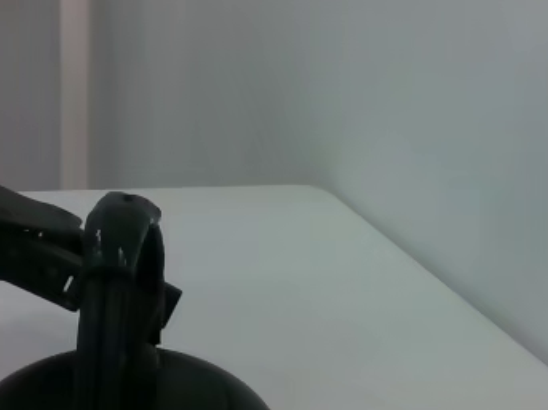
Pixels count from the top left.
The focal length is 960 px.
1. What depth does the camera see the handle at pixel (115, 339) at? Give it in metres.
0.320 m.
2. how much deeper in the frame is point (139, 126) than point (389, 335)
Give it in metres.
0.640 m.
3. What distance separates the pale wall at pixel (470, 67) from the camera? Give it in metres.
0.623 m.
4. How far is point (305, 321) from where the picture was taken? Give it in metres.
0.601 m.
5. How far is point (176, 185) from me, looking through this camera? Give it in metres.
1.137 m.
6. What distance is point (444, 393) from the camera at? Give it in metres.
0.536 m.
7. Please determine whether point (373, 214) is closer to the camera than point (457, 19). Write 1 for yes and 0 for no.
0
